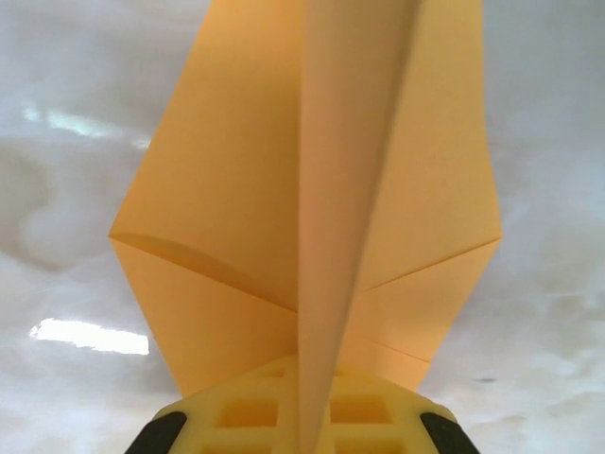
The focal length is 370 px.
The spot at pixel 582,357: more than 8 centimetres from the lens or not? Yes.
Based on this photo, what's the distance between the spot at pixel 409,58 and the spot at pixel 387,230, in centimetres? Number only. 3.9
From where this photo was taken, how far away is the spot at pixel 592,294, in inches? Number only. 4.1
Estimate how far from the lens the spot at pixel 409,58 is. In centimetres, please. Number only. 8.3
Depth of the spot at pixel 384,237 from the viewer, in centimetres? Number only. 9.1
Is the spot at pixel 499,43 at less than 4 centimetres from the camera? No.
